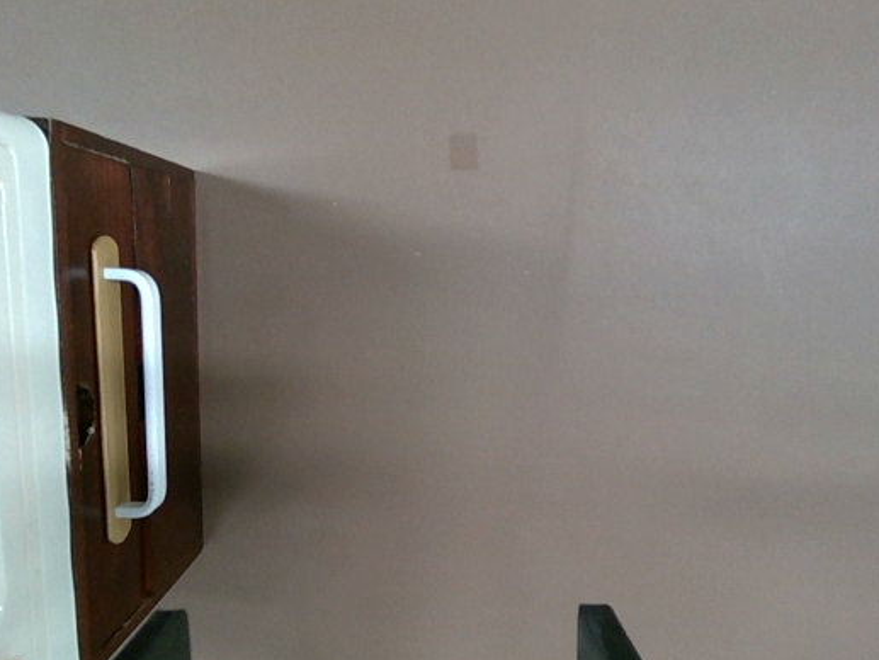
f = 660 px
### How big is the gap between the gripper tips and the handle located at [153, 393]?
33.0 cm

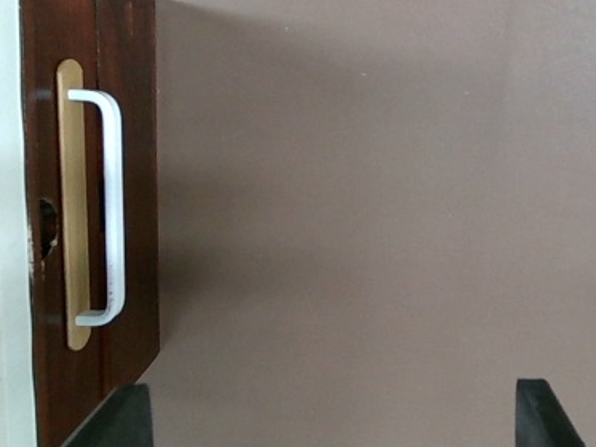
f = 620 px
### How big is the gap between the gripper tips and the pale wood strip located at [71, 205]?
33.0 cm

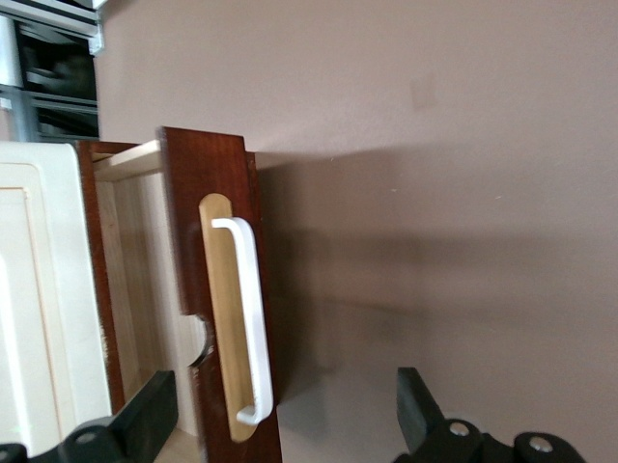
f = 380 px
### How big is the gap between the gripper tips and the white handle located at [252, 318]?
11.6 cm

